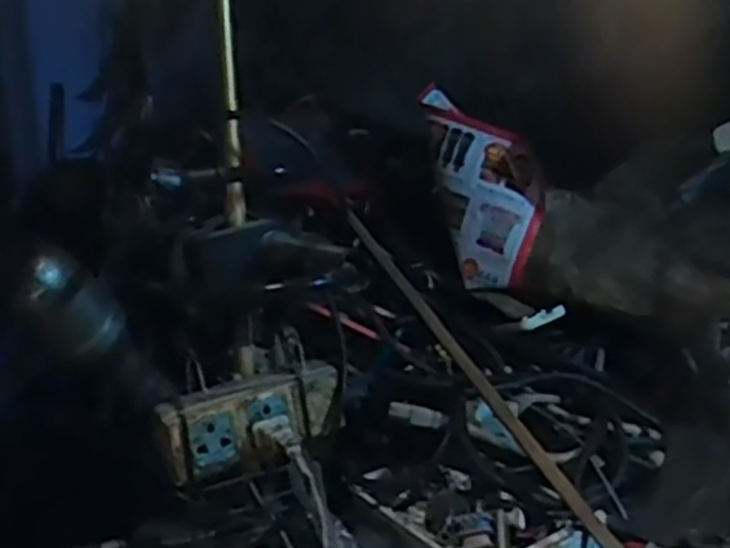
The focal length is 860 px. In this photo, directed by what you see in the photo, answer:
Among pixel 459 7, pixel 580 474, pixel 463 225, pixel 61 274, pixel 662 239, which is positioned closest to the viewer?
pixel 61 274

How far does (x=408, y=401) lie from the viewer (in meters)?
0.685

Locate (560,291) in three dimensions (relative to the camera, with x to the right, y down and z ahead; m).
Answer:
(0.176, 0.016, 0.770)

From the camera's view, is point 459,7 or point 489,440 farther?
point 459,7

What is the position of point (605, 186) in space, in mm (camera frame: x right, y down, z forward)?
(234, -85, 830)

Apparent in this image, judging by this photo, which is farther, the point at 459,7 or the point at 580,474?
the point at 459,7

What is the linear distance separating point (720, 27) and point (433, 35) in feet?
1.907

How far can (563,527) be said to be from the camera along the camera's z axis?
0.596 metres

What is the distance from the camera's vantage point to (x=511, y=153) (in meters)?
0.807

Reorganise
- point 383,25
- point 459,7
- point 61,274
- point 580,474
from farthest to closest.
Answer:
point 383,25 > point 459,7 > point 580,474 > point 61,274

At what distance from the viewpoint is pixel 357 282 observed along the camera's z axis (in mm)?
549

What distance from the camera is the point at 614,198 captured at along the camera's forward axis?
837mm

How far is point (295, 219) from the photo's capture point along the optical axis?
0.929 m

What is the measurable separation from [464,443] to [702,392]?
0.219 m

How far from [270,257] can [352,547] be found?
0.208 meters

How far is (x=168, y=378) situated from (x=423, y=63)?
0.757 meters

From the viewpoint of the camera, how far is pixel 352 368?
0.678 meters

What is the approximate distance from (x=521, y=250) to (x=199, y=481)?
1.196 ft

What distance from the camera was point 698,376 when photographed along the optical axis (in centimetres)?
72.4

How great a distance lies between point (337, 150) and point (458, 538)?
1.685 ft

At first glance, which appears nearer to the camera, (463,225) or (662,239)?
(662,239)

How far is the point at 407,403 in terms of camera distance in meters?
0.668

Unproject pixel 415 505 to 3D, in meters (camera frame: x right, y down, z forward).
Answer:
(0.037, 0.172, 0.637)
